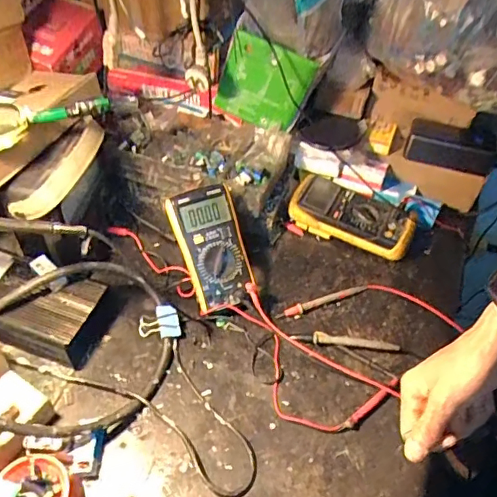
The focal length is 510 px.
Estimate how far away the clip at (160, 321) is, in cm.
67.4
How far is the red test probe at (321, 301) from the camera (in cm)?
71.7
